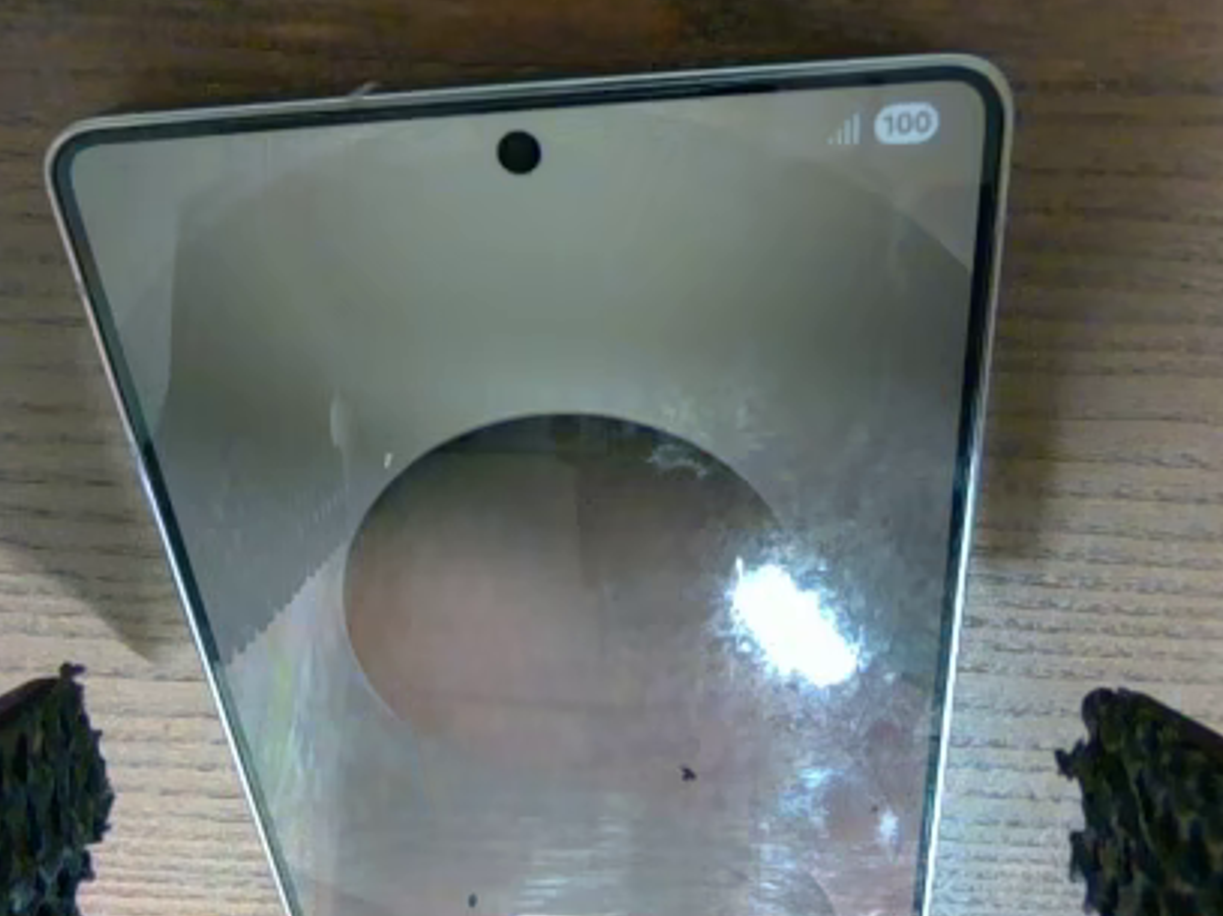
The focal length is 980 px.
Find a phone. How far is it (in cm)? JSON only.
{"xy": [548, 334], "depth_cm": 9.5}
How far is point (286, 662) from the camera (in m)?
0.110
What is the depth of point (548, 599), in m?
0.108
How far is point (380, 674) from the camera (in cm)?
11.1
